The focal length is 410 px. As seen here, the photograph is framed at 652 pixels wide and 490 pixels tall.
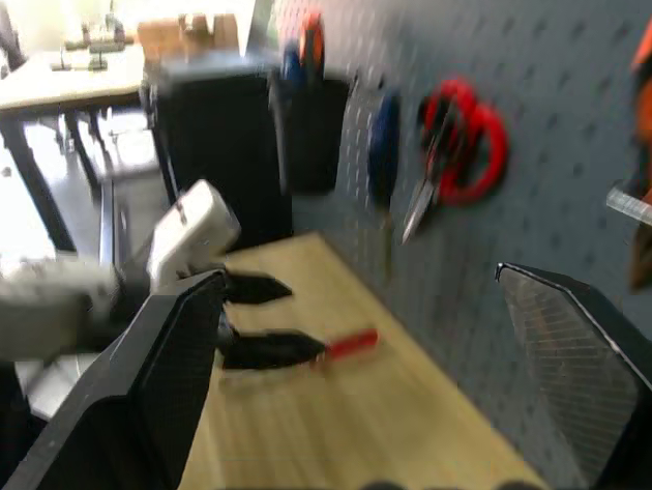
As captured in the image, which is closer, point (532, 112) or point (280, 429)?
point (532, 112)

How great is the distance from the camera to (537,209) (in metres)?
0.264

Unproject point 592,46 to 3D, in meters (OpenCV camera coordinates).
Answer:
(0.135, -0.101, 0.208)

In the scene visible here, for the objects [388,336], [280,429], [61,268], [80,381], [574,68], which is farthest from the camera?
[388,336]

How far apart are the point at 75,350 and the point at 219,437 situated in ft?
0.507

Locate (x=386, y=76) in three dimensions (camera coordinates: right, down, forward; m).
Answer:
(0.055, -0.154, 0.373)

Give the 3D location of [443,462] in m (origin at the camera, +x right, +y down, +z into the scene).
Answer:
(0.096, 0.178, 0.332)

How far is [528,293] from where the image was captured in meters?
0.093

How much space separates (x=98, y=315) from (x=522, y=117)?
1.013 feet

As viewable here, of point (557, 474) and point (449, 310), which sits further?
point (449, 310)

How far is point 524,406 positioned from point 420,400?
0.091 meters

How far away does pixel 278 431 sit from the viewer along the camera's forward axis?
36.6 cm

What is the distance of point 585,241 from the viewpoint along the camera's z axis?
23.9 centimetres

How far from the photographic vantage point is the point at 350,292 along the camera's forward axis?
0.524m

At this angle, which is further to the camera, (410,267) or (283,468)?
(410,267)

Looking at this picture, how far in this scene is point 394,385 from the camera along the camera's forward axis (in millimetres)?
398

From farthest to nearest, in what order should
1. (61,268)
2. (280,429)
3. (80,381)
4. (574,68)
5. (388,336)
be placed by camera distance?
(388,336), (280,429), (61,268), (574,68), (80,381)

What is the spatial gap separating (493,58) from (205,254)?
225mm

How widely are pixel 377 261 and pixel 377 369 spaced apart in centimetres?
13.1

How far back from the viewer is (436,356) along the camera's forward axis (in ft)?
1.367

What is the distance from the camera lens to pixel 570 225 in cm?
24.5

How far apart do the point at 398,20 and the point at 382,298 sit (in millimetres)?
295

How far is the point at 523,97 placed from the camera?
25.2cm
